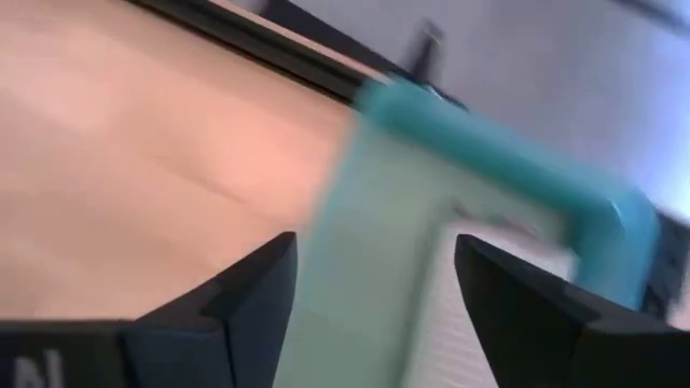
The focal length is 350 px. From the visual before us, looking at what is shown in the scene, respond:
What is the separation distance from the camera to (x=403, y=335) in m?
0.25

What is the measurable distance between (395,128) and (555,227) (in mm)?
152

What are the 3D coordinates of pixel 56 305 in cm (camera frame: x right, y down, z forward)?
(-19.3, 7.6, 23.1)

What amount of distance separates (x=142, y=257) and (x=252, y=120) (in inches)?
5.04

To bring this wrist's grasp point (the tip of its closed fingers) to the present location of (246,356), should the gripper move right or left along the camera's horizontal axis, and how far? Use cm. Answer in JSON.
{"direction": "left", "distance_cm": 2.9}

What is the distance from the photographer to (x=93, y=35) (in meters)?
0.27

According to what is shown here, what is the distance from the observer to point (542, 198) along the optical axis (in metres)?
0.28

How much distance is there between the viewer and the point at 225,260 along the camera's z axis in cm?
25.0

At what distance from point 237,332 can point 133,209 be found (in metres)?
0.23

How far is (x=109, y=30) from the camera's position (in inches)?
10.74

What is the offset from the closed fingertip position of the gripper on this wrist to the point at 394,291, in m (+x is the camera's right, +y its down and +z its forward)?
(0.027, 0.054, 0.147)

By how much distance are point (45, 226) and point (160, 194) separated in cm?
7.8

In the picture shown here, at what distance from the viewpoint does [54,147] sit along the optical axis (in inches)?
9.91

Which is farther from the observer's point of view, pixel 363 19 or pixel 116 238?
pixel 363 19

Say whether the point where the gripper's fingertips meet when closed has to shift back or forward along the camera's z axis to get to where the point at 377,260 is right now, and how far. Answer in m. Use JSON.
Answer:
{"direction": "forward", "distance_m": 0.151}

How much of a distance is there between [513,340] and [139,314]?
0.24m

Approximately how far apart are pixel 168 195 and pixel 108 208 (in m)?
0.04

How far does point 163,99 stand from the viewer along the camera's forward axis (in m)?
0.27

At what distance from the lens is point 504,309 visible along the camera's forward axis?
7.7 centimetres

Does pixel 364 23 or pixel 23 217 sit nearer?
pixel 23 217

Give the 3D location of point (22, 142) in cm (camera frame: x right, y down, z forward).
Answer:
(-23.3, -3.6, 24.9)

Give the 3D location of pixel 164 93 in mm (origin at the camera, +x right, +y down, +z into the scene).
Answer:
(-140, -78, 270)

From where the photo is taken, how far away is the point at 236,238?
254 mm

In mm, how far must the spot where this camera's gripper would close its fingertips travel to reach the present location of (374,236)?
156
